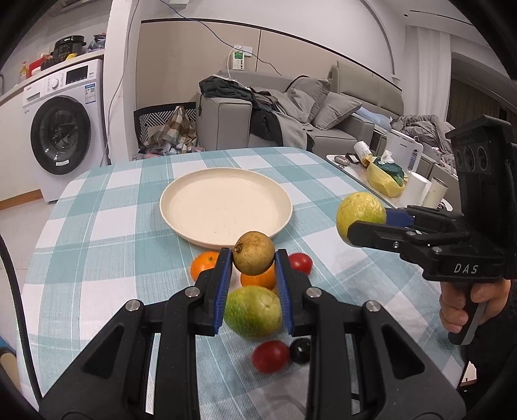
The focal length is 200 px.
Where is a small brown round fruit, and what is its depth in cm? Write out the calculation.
Location: (254, 250)
Endpoints: (239, 270), (267, 236)
Span in the image = √((267 − 239)² + (270 − 236)²) = 44 px
Actual span ≈ 2.7 cm
Distance from the camera = focal length × actual span / span in the image = 200 × 2.7 / 44 = 12.3 cm
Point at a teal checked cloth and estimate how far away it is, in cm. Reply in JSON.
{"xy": [106, 248], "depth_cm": 20.9}
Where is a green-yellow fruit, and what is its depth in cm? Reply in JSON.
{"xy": [359, 206], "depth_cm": 15.0}
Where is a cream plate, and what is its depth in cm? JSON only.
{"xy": [210, 206], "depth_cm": 30.6}
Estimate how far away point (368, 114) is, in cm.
155.8
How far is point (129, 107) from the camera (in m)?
0.947
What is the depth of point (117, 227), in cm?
24.4
